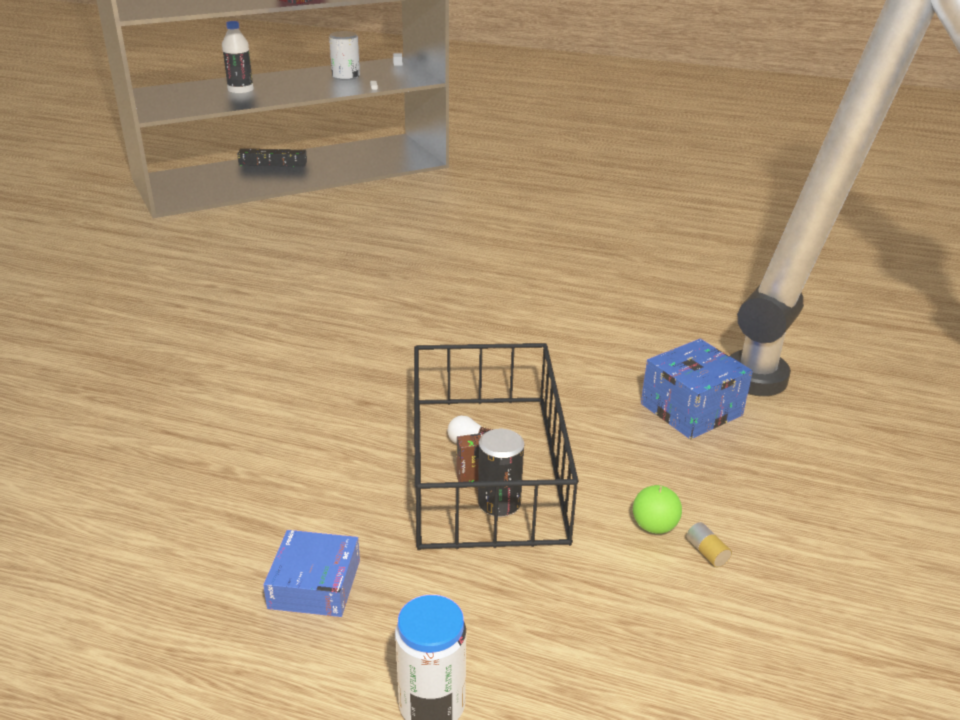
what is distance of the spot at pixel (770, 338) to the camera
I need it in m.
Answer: About 1.60 metres.
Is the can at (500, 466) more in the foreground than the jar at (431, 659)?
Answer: No.
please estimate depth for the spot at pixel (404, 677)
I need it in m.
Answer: About 1.04 metres.
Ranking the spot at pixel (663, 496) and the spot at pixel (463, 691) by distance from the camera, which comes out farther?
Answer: The spot at pixel (663, 496).
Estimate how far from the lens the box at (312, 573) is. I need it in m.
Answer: About 1.22 metres.
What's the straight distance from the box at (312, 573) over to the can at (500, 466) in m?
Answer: About 0.30 metres.
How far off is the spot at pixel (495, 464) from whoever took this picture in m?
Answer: About 1.33 metres.
